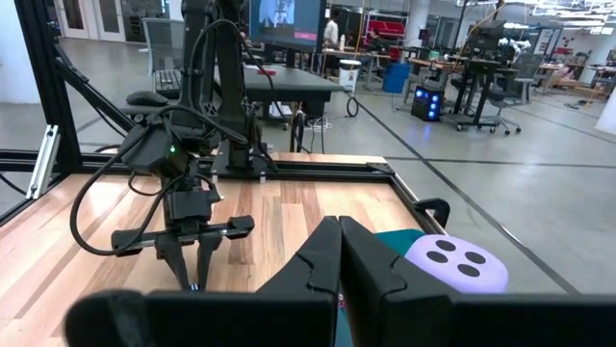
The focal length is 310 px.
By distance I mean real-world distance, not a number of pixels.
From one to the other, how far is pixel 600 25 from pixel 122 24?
24.450 feet

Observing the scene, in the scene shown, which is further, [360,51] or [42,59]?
[360,51]

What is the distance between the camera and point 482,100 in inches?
171.72

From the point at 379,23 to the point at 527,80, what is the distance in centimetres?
237.2

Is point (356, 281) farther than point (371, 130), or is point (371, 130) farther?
point (371, 130)

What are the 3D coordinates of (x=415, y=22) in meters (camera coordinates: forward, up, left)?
(5.125, 2.503, -1.759)

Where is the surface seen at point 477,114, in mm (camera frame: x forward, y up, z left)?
(4447, 862, -2421)

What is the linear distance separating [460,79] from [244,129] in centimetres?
465.0

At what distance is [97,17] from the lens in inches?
192.12

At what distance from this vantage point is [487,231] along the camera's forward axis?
2.180m

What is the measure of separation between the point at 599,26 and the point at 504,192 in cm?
414.2

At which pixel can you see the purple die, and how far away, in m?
[455,265], 0.262 m

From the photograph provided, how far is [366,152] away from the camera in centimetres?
334.8

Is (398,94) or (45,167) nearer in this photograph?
(45,167)

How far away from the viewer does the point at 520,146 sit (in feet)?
13.375

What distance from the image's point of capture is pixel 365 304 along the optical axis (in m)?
0.071

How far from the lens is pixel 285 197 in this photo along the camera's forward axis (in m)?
0.669

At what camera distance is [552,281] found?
5.796 ft
